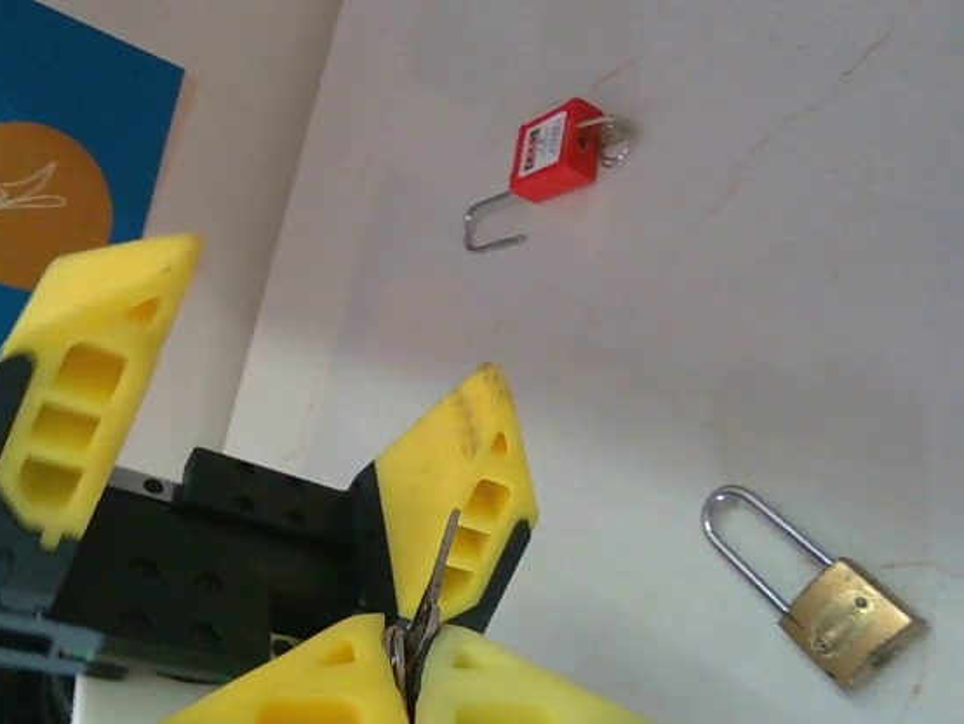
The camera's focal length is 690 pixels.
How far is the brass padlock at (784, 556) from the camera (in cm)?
21.4
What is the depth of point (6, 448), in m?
0.126
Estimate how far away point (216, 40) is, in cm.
71.8
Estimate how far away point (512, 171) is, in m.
0.369
